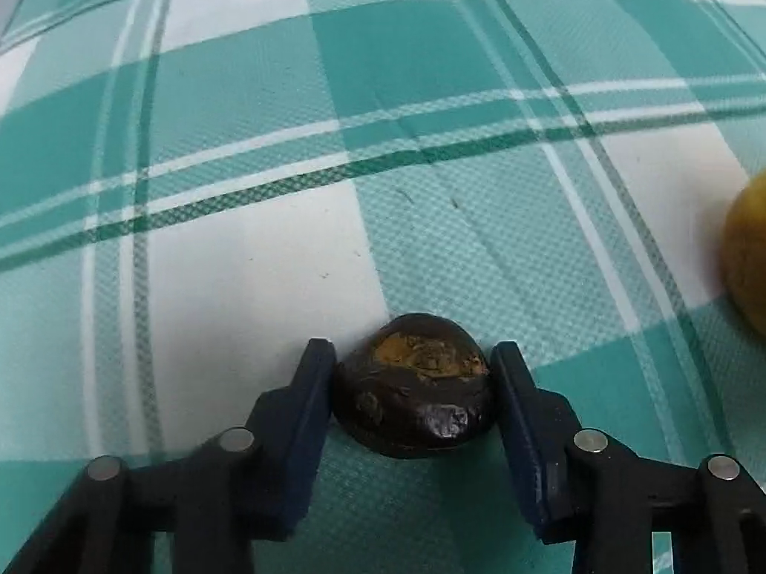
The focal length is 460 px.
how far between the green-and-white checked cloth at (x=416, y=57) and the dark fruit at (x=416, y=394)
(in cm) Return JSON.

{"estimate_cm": 14.0}

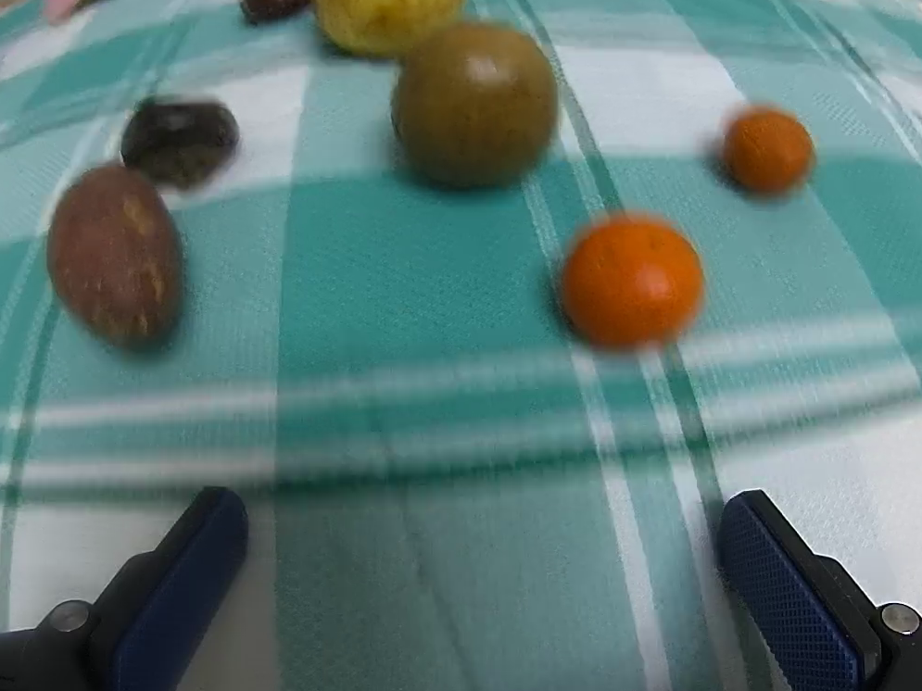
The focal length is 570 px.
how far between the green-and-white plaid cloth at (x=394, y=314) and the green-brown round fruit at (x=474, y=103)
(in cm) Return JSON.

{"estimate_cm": 5.6}

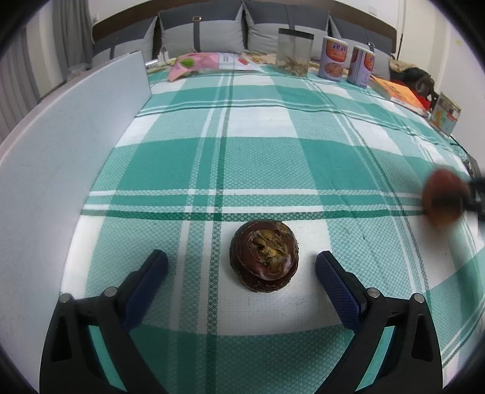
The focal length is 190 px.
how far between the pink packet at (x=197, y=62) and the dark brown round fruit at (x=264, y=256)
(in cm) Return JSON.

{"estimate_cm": 41.6}

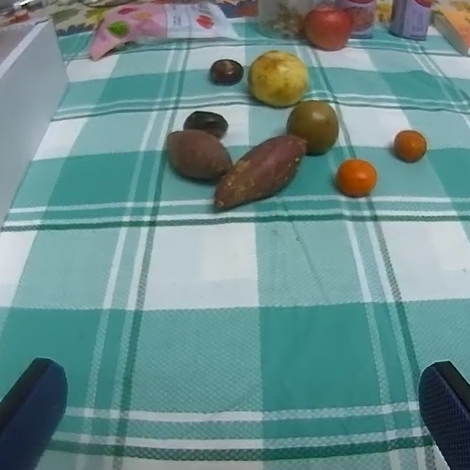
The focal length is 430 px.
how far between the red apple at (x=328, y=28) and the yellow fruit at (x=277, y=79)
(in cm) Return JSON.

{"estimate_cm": 18.3}

